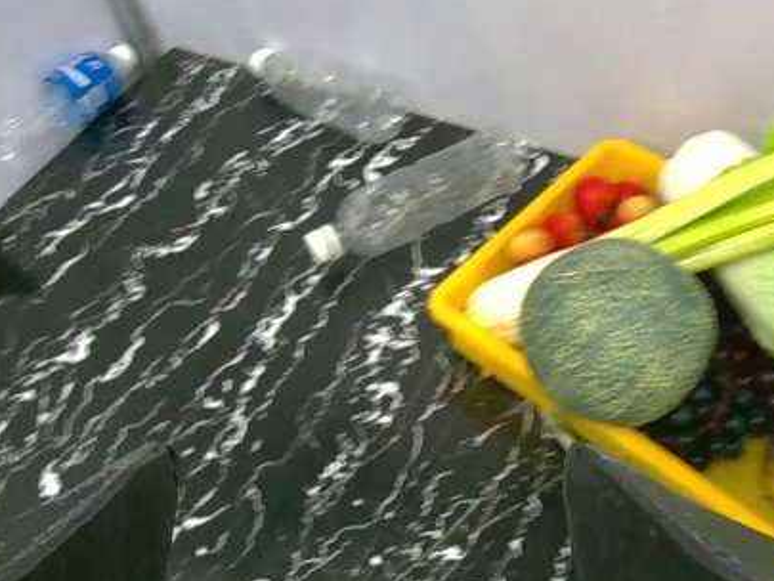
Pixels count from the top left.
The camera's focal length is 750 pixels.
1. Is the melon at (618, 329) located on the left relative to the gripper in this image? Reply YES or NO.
NO
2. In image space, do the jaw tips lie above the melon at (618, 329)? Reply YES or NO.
NO
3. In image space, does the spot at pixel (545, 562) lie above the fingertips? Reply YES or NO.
NO
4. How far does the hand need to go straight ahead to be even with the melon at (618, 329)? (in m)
0.211 m
